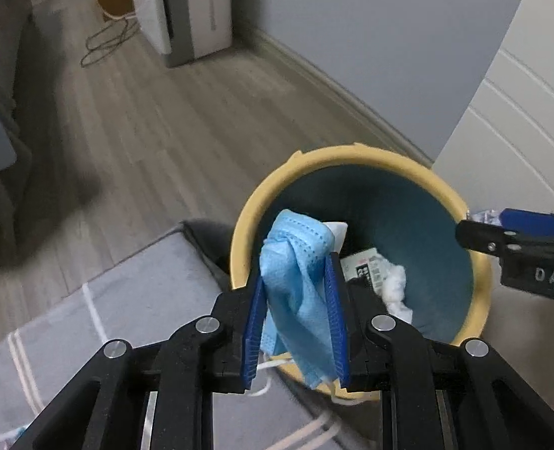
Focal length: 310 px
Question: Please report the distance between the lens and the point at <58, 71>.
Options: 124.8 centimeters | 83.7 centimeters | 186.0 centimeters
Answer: 83.7 centimeters

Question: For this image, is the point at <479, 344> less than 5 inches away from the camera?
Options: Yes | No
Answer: Yes

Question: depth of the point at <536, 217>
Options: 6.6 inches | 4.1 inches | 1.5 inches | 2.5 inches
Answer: 6.6 inches

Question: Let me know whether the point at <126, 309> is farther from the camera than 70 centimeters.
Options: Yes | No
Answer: No

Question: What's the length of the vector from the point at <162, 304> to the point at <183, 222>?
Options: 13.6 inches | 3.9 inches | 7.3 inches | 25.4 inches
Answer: 3.9 inches

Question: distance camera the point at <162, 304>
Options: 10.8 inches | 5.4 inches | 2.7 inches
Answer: 10.8 inches

